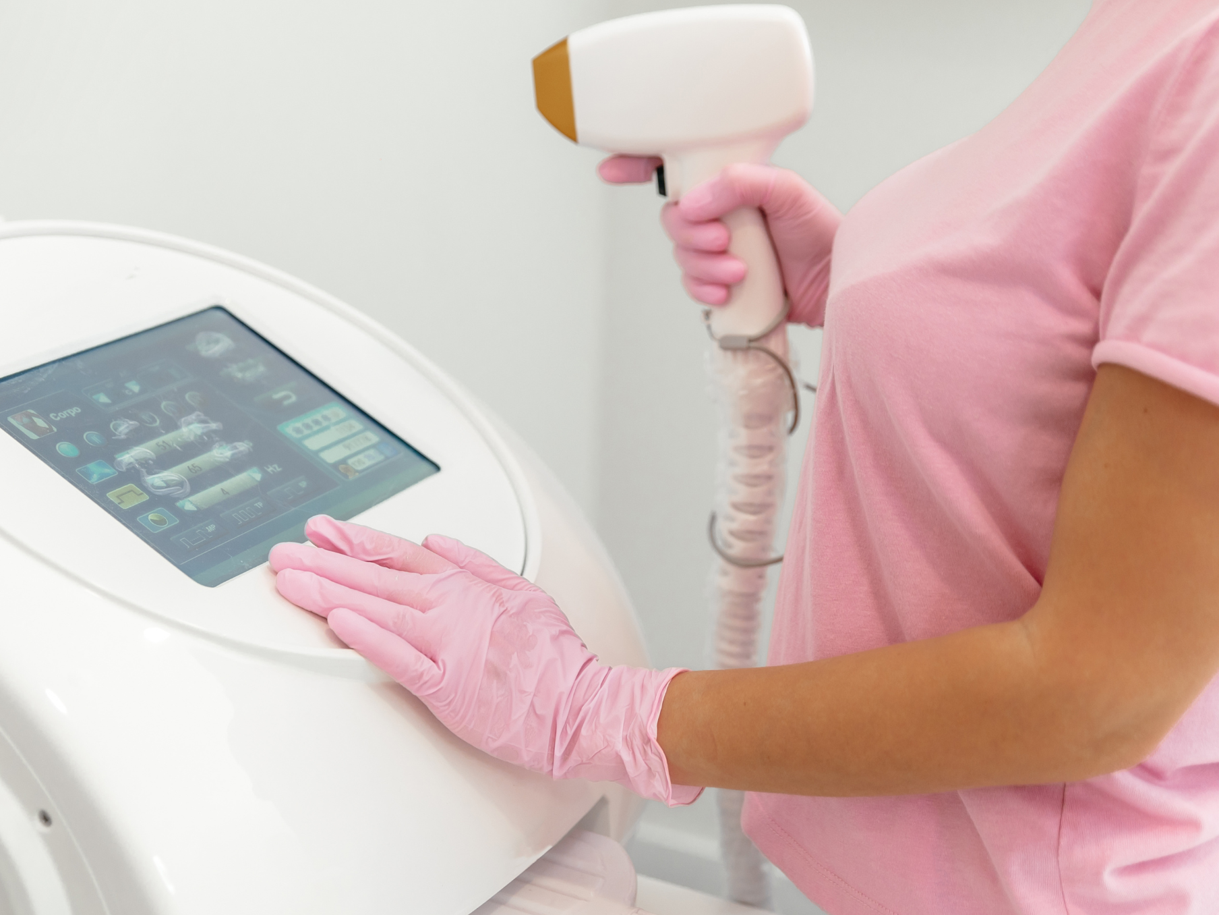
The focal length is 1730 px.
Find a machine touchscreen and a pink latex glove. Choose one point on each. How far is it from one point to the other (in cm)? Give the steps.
Machine touchscreen: at (203, 440), depth ~ 82.7 cm
Pink latex glove: at (485, 652), depth ~ 77.4 cm
Offset across the image ~ 16.4 cm
Depth offset = 82.7 - 77.4 = 5.3 cm
Total distance = sqrt(offset across the image**2 + depth offset**2) = sqrt(16.4**2 + 5.3**2) = 17.2 cm
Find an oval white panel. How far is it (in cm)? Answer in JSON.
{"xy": [127, 296], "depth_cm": 87.7}
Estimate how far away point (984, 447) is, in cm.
71.6
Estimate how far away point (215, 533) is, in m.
0.780
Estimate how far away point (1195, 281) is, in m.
0.613
